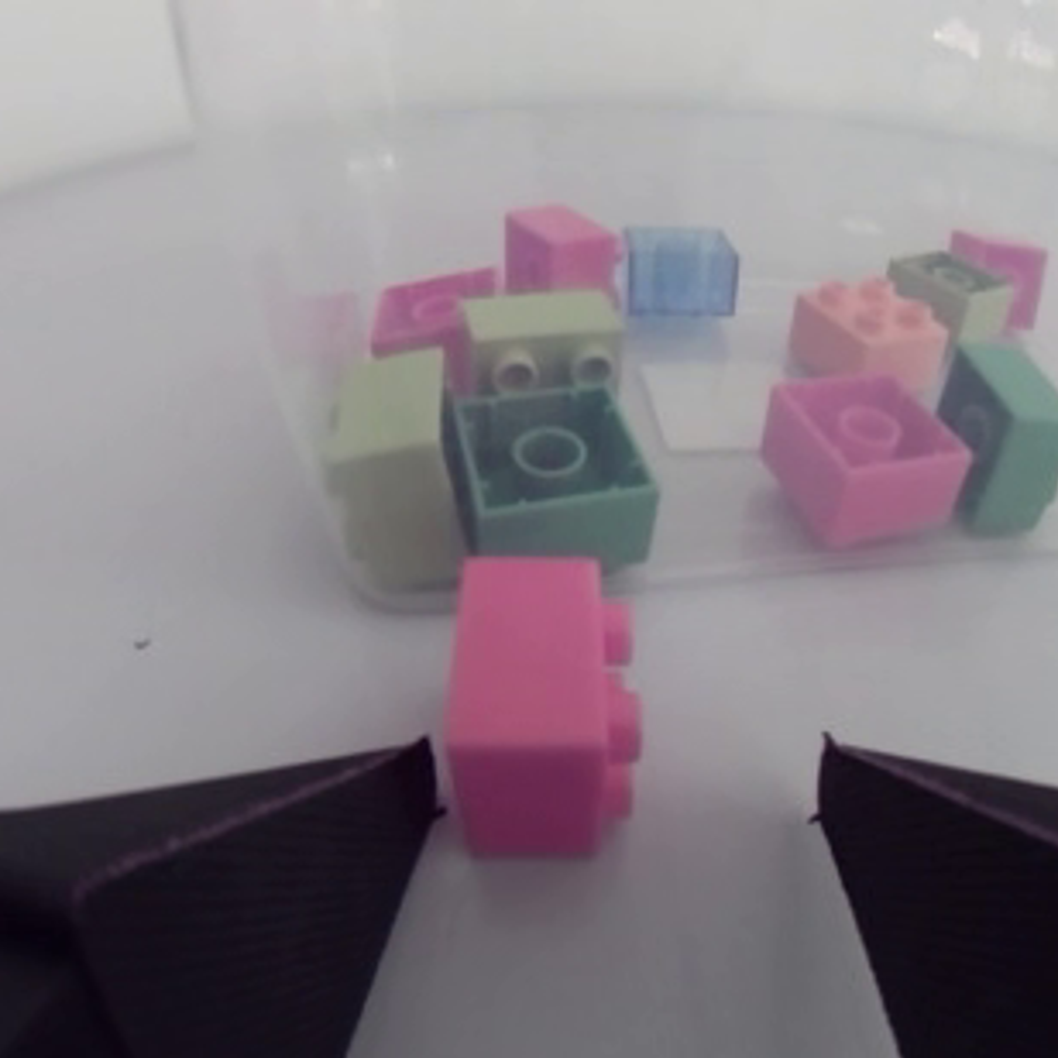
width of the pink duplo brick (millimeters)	23
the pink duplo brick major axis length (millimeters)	43
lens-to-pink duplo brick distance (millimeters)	91
